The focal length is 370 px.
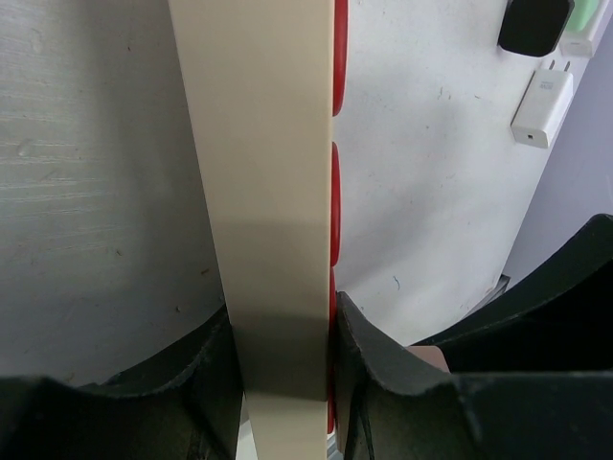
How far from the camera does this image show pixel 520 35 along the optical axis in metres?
0.238

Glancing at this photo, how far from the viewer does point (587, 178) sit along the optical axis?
1.981 ft

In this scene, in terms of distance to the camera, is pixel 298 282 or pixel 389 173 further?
pixel 389 173

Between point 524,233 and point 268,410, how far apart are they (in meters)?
0.689

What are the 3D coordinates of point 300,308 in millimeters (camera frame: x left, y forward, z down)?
(3, 101, 20)

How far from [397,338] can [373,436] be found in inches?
10.85

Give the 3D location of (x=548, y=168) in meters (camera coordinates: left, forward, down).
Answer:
(-0.402, 0.630, -0.111)

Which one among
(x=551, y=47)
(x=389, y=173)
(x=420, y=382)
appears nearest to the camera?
(x=420, y=382)

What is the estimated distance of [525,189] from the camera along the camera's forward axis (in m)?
0.498

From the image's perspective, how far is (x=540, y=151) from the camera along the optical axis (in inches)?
18.91

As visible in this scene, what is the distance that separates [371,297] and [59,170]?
0.641 ft

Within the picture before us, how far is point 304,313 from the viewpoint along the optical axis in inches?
4.00

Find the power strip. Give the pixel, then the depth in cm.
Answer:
(263, 144), 7.7 cm

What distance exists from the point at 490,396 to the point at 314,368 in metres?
0.086

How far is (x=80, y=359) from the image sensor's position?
108mm

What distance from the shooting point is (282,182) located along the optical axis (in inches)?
3.21

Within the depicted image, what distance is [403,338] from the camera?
0.339 meters

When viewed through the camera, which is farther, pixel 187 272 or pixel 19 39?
pixel 187 272
